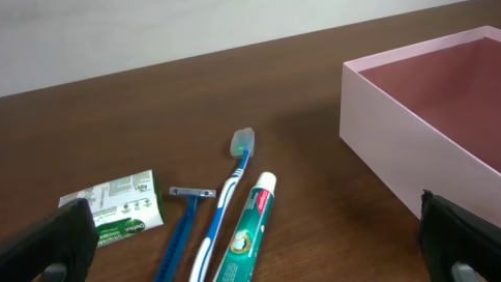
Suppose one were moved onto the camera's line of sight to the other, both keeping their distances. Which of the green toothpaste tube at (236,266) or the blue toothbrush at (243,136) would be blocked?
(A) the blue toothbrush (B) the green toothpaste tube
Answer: A
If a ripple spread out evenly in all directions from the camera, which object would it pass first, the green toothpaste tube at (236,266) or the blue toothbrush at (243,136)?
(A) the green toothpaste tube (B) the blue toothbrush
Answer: A
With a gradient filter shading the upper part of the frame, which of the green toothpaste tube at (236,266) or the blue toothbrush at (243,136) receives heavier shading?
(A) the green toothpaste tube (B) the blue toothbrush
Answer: B
